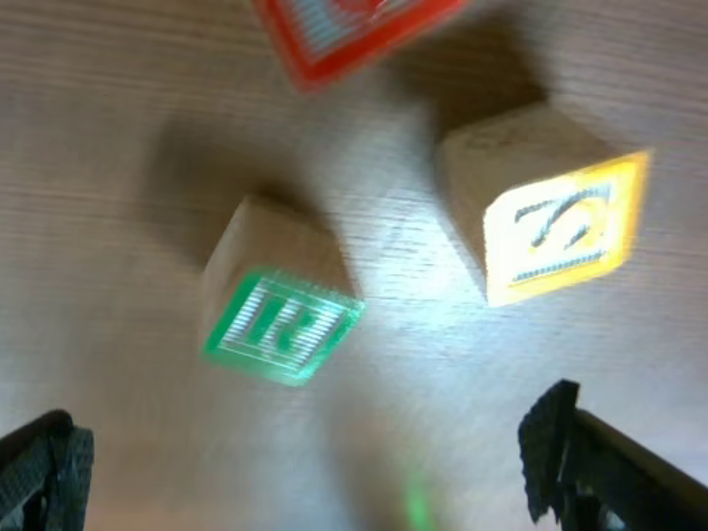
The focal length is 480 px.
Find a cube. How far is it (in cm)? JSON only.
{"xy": [543, 193], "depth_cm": 9.3}
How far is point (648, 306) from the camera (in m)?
0.165
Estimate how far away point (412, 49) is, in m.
0.103
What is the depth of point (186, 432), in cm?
18.7
